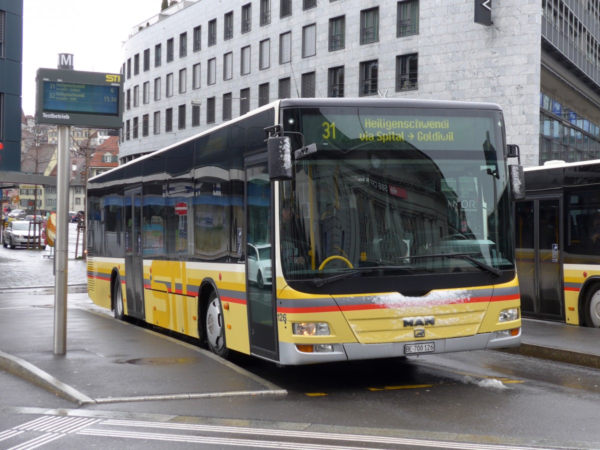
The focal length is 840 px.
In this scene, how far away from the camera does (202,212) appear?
10.7 meters

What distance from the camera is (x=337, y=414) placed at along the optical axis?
7191 millimetres

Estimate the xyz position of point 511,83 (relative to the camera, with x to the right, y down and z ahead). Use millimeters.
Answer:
(9131, -6127, 36406)

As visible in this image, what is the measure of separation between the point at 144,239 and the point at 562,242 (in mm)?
6864

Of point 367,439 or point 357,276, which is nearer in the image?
point 367,439

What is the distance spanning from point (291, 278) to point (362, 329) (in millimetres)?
826

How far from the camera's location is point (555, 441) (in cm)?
618

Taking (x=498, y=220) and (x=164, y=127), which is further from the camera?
(x=164, y=127)

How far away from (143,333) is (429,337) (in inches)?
232

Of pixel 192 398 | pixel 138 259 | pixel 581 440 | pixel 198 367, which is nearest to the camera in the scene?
pixel 581 440

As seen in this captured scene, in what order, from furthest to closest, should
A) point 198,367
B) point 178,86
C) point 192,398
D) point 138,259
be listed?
point 178,86 → point 138,259 → point 198,367 → point 192,398

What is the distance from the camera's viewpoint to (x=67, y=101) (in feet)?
33.3

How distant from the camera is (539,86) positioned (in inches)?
1435

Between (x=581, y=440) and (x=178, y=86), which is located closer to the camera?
(x=581, y=440)

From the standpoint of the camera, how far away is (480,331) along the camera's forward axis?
8438mm

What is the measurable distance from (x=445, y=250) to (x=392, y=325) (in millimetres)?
916

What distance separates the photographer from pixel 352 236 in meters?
7.96

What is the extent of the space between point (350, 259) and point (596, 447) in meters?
2.86

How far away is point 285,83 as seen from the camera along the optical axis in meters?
49.5

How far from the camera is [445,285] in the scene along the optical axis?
826 cm

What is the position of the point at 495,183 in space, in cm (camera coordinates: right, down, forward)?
(199, -43, 858)

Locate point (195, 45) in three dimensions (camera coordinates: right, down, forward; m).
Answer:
(-7.36, -12.66, 59.50)

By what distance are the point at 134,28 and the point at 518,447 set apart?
2698 inches
